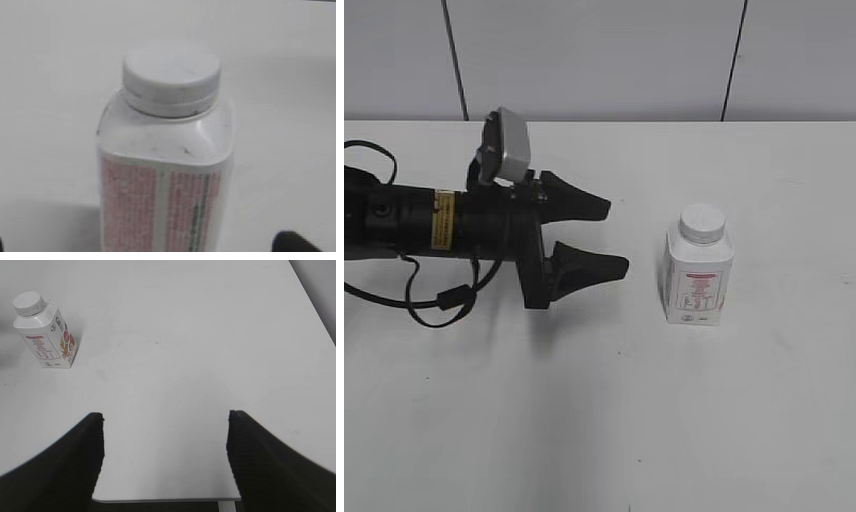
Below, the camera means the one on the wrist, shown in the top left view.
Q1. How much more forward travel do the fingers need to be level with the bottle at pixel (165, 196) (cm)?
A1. The approach depth from the fingertips to the bottle at pixel (165, 196) is about 5.2 centimeters.

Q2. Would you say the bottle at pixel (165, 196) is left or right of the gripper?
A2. Relative to my fingers, the bottle at pixel (165, 196) is on my right.

